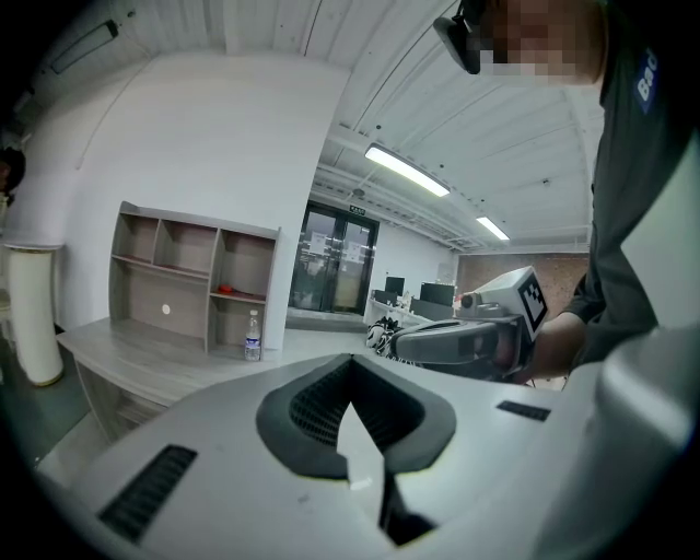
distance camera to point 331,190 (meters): 3.15
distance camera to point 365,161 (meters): 2.19
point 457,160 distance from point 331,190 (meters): 2.35
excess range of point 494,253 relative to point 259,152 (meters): 3.19
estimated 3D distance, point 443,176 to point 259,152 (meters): 2.64
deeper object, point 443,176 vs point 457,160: point 443,176
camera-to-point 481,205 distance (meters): 2.61
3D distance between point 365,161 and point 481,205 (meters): 2.43
